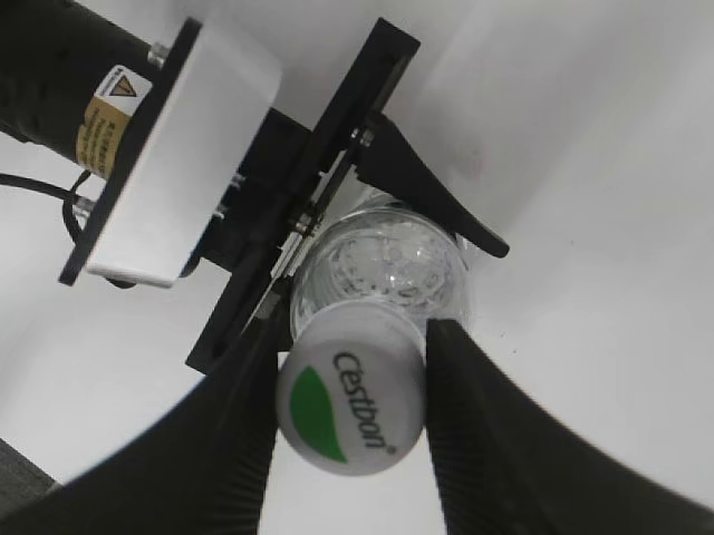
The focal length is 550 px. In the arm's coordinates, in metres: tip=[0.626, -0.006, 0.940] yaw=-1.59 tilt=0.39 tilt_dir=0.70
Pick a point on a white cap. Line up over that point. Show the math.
White cap: at (351, 404)
Spot straight below the gripper: (354, 361)
Offset right in the image ≈ 0.011 m
Offset up in the image ≈ 0.010 m (measured in the arm's xy plane; from this camera angle, the point appears below the landing spot)
Image right, in the arm's axes = (cos(yaw), sin(yaw)) = (cos(-1.59), sin(-1.59)) = (-0.019, -1.000)
Image up, in the arm's axes = (-sin(yaw), cos(yaw)) = (1.000, -0.019)
Move = offset right * image right + offset up * image up = 0.011 * (-0.019, -1.000) + 0.010 * (1.000, -0.019) = (0.010, -0.011) m
Target = tip + move = (0.626, -0.006) + (0.010, -0.011) = (0.636, -0.017) m
Length of the move = sqrt(0.010^2 + (-0.011)^2) = 0.015 m
Lined up before the move (within 0.02 m)? 0.015 < 0.02, so yes
